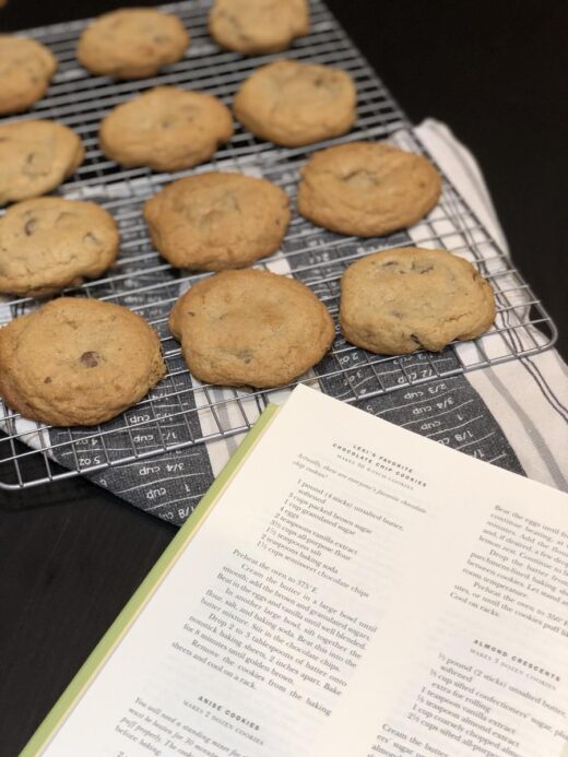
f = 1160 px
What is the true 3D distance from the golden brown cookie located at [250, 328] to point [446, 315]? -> 94mm.
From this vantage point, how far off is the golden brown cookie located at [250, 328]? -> 547mm.
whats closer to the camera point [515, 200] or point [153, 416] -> Point [153, 416].
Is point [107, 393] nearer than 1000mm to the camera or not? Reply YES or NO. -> YES.
